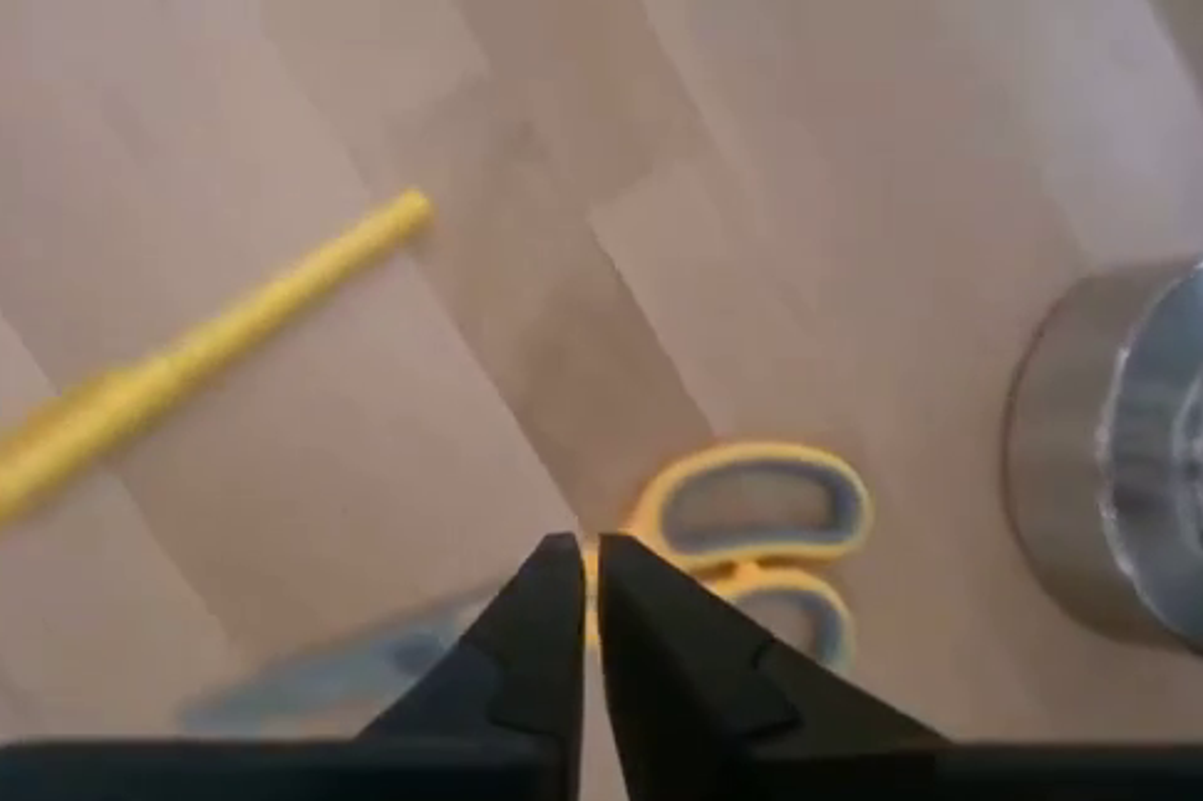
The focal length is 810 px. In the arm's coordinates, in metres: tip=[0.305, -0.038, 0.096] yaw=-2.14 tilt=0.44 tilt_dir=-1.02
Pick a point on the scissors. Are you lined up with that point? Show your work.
Scissors: pixel (747, 526)
Where the gripper would land: (456, 525)
Gap right in the picture ~ 0.085 m
Gap up in the picture ~ -0.003 m
Picture right, in the arm's axes = (cos(yaw), sin(yaw)) = (cos(-2.14), sin(-2.14)) = (-0.539, -0.842)
Picture up, in the arm's axes = (-sin(yaw), cos(yaw)) = (0.842, -0.539)
Move = gap right * picture right + gap up * picture up = 0.085 * (-0.539, -0.842) + (-0.003) * (0.842, -0.539) = (-0.048, -0.070) m
New position = tip + move = (0.305, -0.038) + (-0.048, -0.070) = (0.257, -0.108) m
Length of the move = sqrt((-0.048)**2 + (-0.070)**2) = 0.085 m
Lined up (within 0.02 m)? 0.085 >= 0.02, so no
